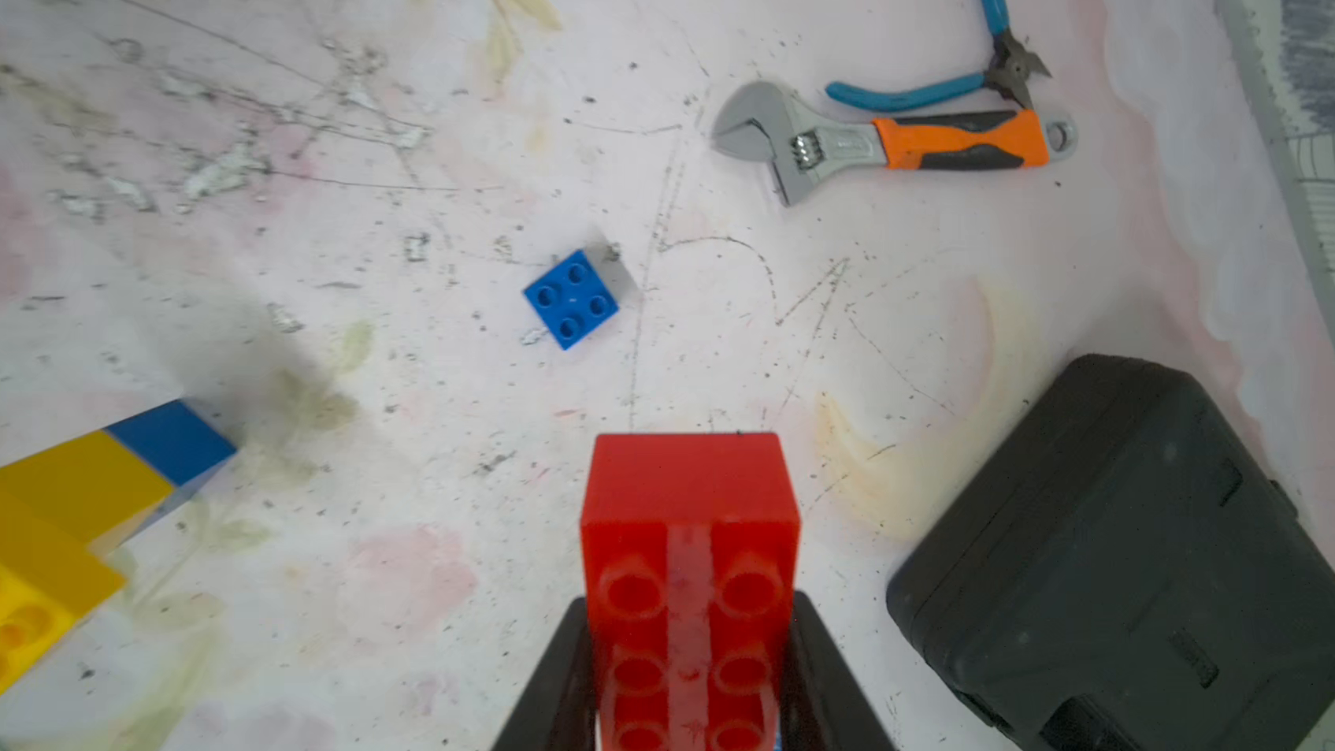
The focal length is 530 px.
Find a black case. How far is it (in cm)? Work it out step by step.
Position in the image: (1118, 556)
Endpoints: (1020, 747), (1259, 468)
Size in pixels = sqrt((1259 - 1020)**2 + (747 - 468)**2) = 367 px
Actual size ~ 17.9 cm
Depth = focal length * actual size / size in pixels = 530 * 17.9 / 367 = 25.9 cm
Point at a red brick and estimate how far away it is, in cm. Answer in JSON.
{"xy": [688, 516], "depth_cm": 7.7}
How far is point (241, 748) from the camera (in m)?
0.25
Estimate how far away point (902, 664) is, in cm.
32.2
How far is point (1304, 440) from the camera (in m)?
0.36
